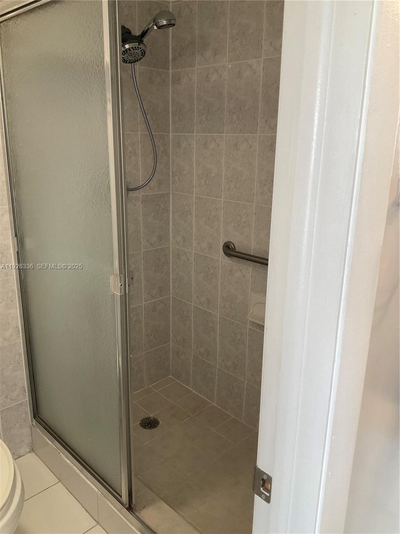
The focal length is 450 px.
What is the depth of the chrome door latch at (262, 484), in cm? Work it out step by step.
Opposite edges: (255, 466), (269, 503)
True size ≈ 6.6 cm
Size in the image = √((269 - 255)² + (503 - 466)²) = 40 px
Depth = focal length × true size / size in the image = 450 × 6.6 / 40 = 74.2 cm
